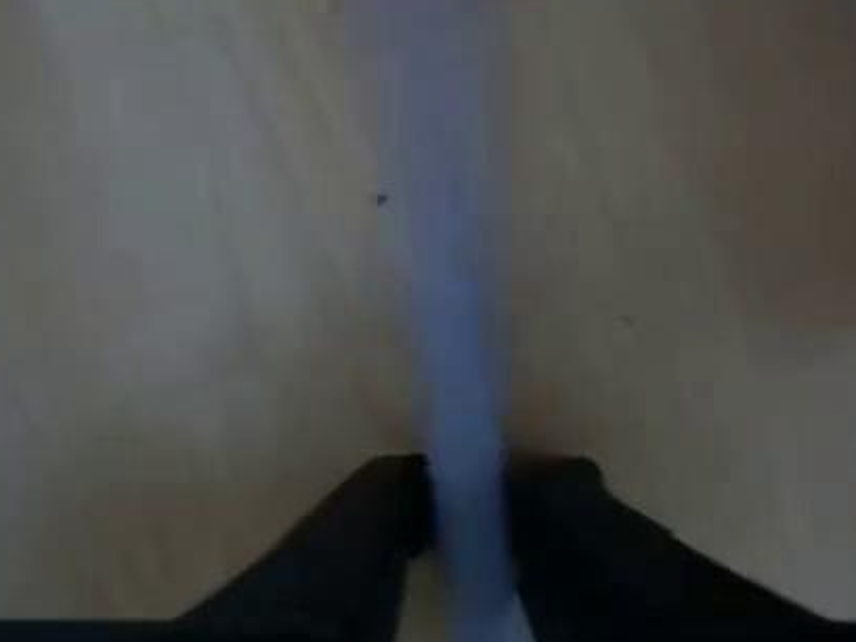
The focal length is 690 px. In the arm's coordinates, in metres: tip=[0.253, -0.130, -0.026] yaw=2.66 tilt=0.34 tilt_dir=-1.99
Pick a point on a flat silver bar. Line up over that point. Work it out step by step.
Flat silver bar: pixel (454, 294)
Where the gripper would land: (446, 478)
Gap right in the image ~ -0.001 m
Gap up in the image ~ 0.028 m
Image right, in the arm's axes = (cos(yaw), sin(yaw)) = (cos(2.66), sin(2.66)) = (-0.886, 0.463)
Image up, in the arm's axes = (-sin(yaw), cos(yaw)) = (-0.463, -0.886)
Move = gap right * image right + gap up * image up = -0.001 * (-0.886, 0.463) + 0.028 * (-0.463, -0.886) = (-0.012, -0.025) m
Goal = tip + move = (0.253, -0.130) + (-0.012, -0.025) = (0.241, -0.155) m
Length of the move = sqrt((-0.012)**2 + (-0.025)**2) = 0.028 m
Already lined up (within 0.02 m)? 0.028 >= 0.02, so no
